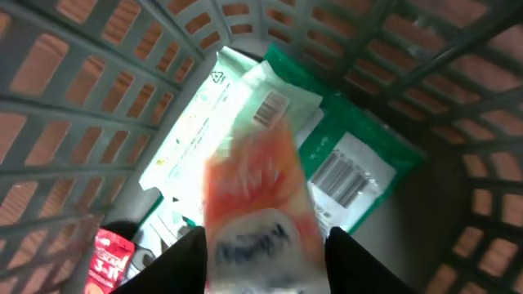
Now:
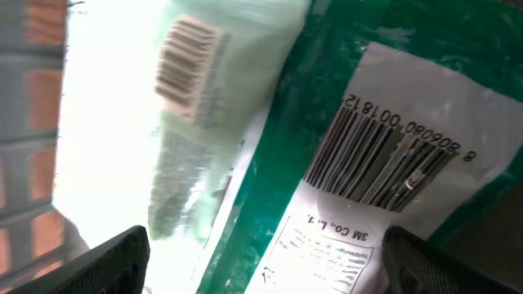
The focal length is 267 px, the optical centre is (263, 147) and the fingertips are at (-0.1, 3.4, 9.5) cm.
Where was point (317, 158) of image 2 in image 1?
[319, 171]
